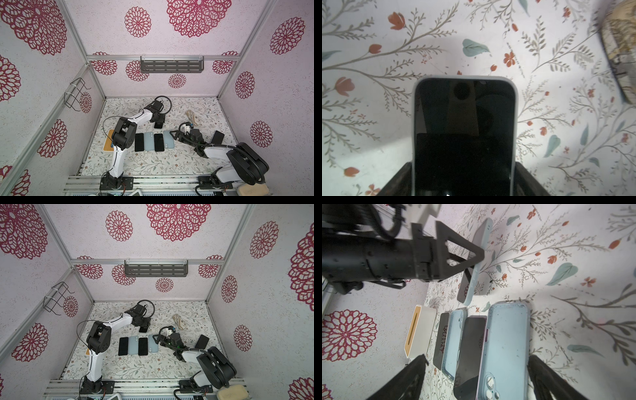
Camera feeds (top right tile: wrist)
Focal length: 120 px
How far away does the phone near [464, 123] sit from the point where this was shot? ~7.8 cm.
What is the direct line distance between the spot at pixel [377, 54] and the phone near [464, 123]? ~9.9 cm.
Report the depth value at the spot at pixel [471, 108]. ~7.8 cm.
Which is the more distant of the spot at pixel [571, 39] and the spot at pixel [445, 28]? The spot at pixel [571, 39].
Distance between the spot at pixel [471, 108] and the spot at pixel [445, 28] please ~8.8 cm.
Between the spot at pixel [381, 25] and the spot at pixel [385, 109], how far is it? ~7.2 cm.
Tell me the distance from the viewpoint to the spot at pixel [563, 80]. ~17.4 cm.
